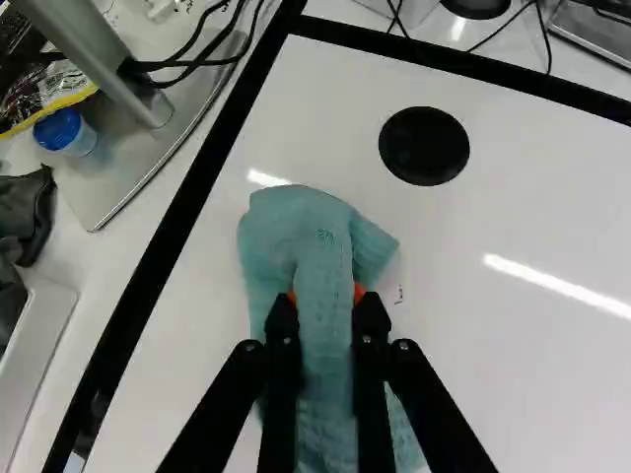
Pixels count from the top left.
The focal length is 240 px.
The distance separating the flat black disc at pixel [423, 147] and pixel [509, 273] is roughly 141 millimeters.
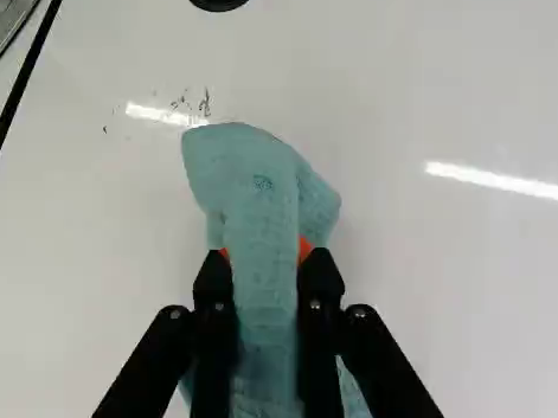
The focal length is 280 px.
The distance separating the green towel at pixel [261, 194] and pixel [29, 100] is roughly 333 millimeters.
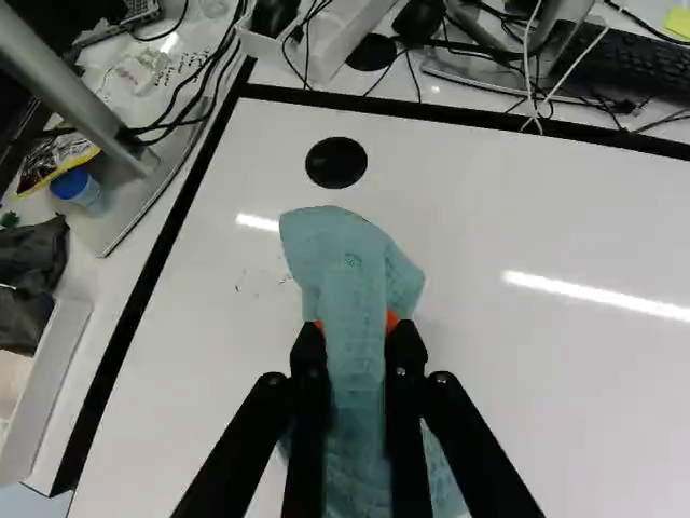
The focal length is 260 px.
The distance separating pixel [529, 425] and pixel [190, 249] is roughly 448 millimeters.
